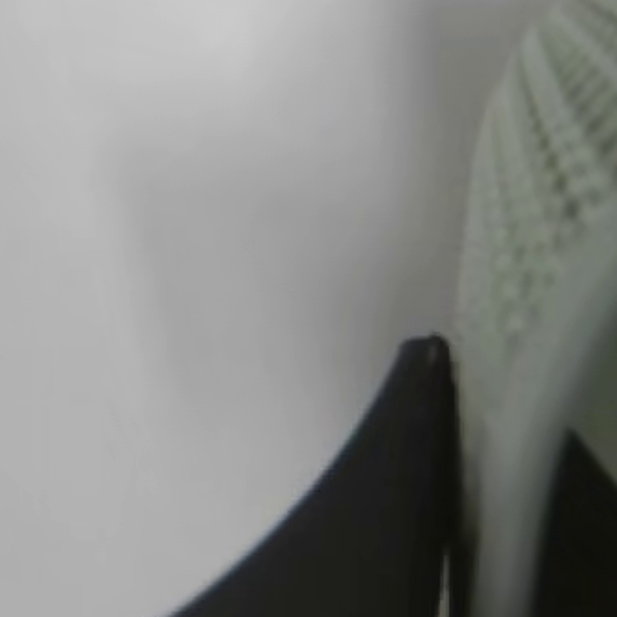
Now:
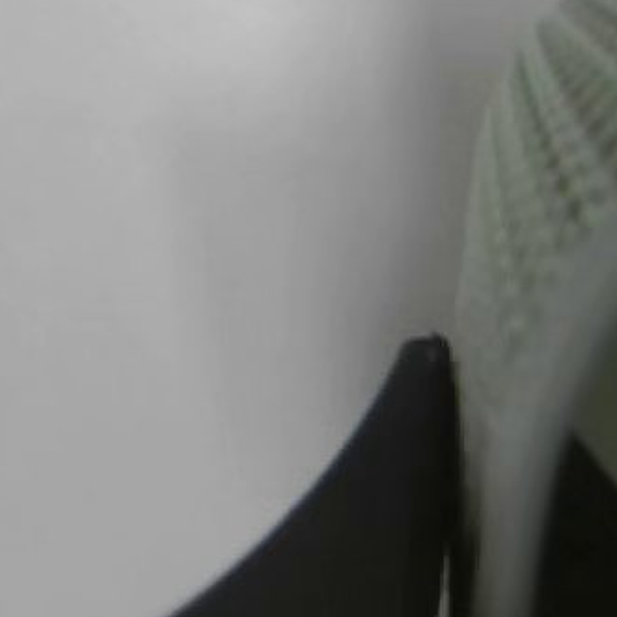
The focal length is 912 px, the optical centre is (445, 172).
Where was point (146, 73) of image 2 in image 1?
[80, 103]
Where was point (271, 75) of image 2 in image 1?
[230, 106]
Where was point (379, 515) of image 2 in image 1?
on the gripper
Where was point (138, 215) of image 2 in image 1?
[77, 267]
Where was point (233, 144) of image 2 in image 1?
[187, 186]
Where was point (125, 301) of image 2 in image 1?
[65, 364]
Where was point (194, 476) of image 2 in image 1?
[151, 555]
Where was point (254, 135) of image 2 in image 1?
[211, 175]
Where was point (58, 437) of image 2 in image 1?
out of view
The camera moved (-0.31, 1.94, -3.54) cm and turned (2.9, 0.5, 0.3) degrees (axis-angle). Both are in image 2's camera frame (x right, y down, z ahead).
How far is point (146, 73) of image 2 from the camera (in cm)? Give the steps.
Match in image 1: (80, 103)
Lens distortion: small
Corrected for the turn = (80, 103) rotated by (-2.9, -0.5, -0.3) degrees = (71, 151)
Shift in y = 151 - 73 = 78 px
Pixels from centre = 151 - 172 = -21 px
Depth = (focal length · move down - pixels from centre · move ahead) / shift = (912 · 1.94 - (-21) · (-3.54)) / 78 = (1769.28 - 74.34) / 78 = 1694.94 / 78 = 21.7 cm
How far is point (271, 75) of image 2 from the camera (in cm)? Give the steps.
Match in image 1: (230, 106)
Lens distortion: small
Corrected for the turn = (230, 106) rotated by (-2.9, -0.5, -0.3) degrees = (222, 153)
Shift in y = 153 - 75 = 78 px
Pixels from centre = 153 - 172 = -19 px
Depth = (focal length · move down - pixels from centre · move ahead) / shift = (912 · 1.94 - (-19) · (-3.54)) / 78 = (1769.28 - 67.26) / 78 = 1702.02 / 78 = 21.8 cm
